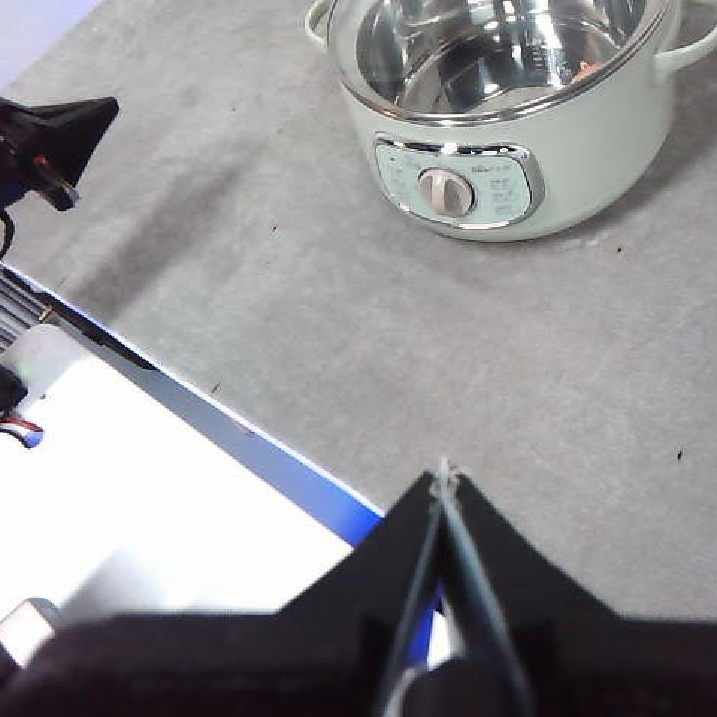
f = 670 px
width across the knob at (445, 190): 4 cm
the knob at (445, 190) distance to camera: 44 cm
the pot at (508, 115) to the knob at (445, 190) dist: 6 cm
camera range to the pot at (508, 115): 40 cm
